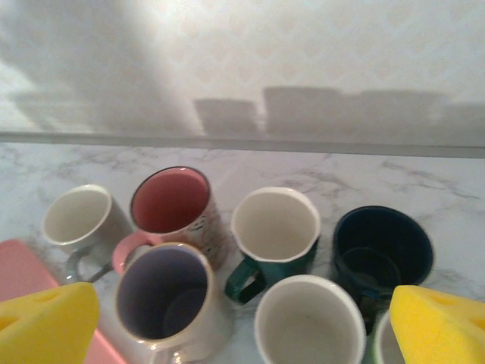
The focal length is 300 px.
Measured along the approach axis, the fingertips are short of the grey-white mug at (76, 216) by 247 millimeters.
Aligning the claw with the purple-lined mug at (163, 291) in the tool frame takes 88 millimeters to the left and 168 millimeters down.
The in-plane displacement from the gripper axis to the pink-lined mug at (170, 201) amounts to 88 millimeters to the left and 92 millimeters down.
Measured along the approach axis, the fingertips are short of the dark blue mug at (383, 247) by 212 millimeters.
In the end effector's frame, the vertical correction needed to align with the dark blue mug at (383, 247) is 136 millimeters down.
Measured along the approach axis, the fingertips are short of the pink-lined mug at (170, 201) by 240 millimeters.
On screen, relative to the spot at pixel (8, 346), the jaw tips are higher.
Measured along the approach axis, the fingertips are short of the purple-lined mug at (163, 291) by 174 millimeters.
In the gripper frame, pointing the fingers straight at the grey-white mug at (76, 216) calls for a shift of 210 millimeters to the left and 119 millimeters down.
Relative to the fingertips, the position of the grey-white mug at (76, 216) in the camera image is higher.
